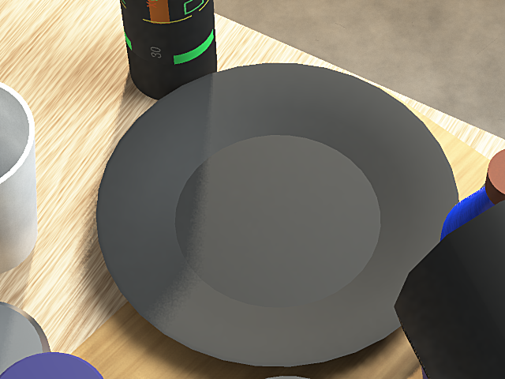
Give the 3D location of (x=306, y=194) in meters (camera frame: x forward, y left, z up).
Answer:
(0.965, -0.034, -0.003)

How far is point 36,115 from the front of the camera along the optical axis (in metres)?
1.013

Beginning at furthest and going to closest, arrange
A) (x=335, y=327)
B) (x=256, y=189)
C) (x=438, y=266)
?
1. (x=256, y=189)
2. (x=335, y=327)
3. (x=438, y=266)

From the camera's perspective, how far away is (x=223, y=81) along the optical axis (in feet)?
3.281

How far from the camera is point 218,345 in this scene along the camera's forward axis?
890 millimetres

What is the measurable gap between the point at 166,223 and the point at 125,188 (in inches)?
1.35

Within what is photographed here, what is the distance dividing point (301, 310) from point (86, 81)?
0.233m

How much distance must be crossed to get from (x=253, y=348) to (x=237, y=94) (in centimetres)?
19.0

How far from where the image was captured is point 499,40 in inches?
84.42

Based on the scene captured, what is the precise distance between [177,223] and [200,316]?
74 mm

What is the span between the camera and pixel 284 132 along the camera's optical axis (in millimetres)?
992

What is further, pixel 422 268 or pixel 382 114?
pixel 382 114

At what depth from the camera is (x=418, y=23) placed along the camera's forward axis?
2.165 m

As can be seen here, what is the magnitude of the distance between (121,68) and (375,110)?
0.180 metres

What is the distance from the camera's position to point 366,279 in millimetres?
926

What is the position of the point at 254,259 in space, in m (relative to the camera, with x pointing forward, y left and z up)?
(0.938, -0.001, -0.043)

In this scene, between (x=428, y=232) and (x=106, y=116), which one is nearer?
(x=428, y=232)

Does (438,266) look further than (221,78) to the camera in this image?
No

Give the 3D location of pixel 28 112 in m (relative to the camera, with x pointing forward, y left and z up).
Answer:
(0.880, 0.130, 0.045)

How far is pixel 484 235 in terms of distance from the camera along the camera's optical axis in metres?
0.553

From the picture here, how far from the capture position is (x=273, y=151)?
38.74 inches

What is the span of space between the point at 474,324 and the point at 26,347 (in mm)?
390

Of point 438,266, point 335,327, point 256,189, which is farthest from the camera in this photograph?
point 256,189
